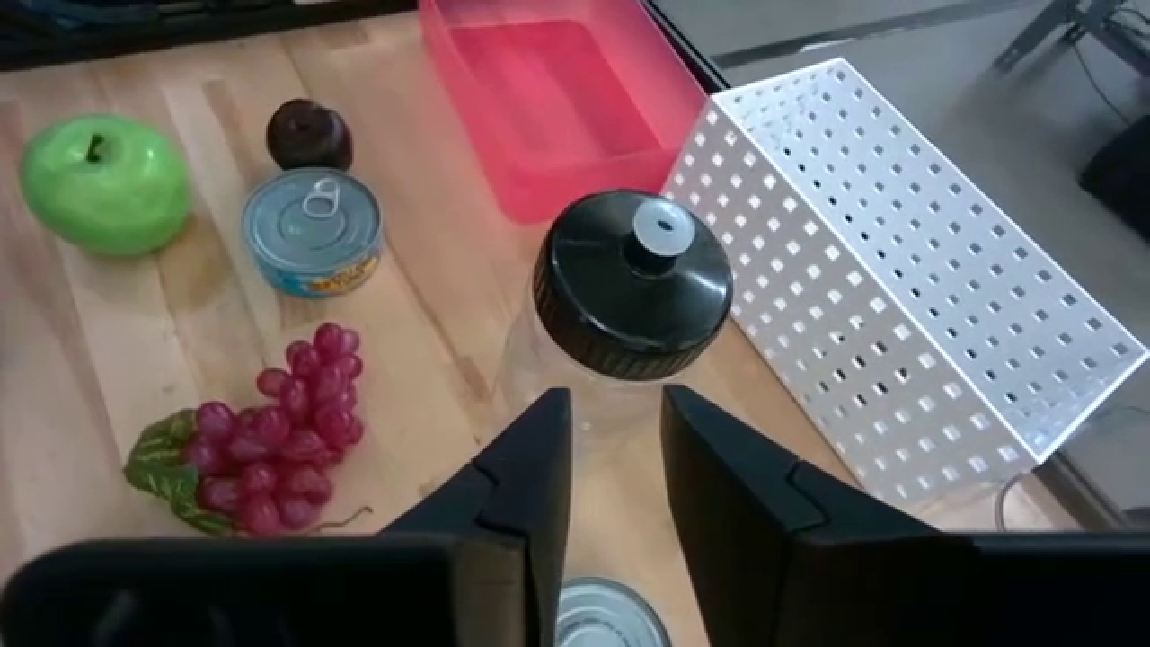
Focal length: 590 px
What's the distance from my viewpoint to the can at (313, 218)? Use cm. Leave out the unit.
37.5
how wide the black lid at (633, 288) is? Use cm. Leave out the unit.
6.2
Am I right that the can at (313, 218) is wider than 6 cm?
yes
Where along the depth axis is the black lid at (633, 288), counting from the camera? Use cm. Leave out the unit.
18.5
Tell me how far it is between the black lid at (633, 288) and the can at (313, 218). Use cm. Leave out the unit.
27.1
